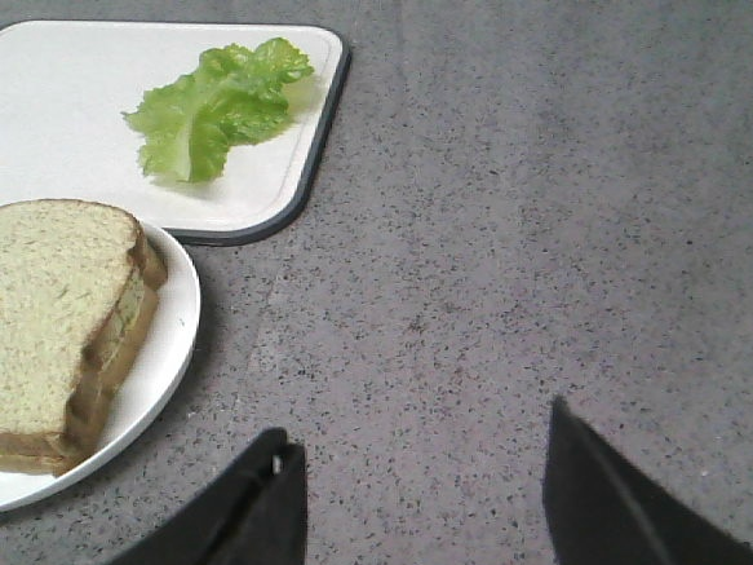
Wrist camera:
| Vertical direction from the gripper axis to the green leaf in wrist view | Up. |
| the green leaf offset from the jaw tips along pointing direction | 35.6 cm. |
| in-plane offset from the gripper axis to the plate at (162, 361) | 12.9 cm left, then 7.3 cm down. |
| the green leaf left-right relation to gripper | Left. |
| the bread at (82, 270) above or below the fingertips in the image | Above. |
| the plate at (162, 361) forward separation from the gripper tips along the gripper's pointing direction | 19.0 cm. |
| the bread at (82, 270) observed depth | 31.9 cm. |
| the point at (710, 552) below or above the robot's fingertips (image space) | Below. |
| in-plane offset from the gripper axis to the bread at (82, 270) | 16.7 cm left, then 3.0 cm down. |
